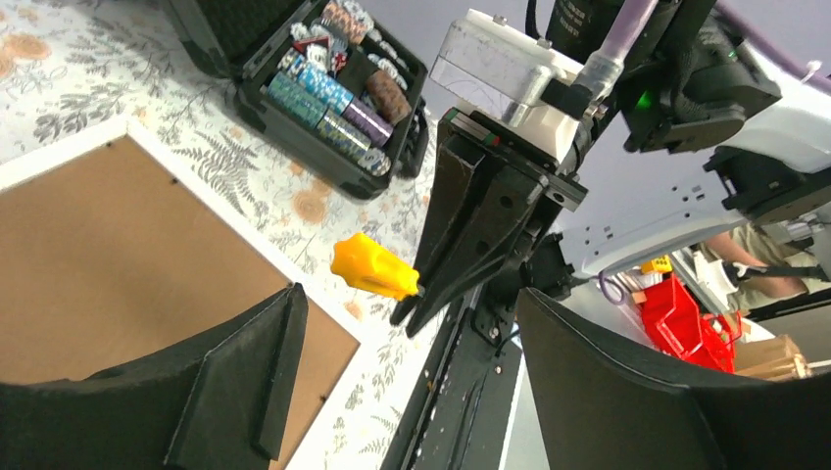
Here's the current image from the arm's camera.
I need to know whether the screwdriver is less than 12mm from the hand's fingertips. (Y/N)
N

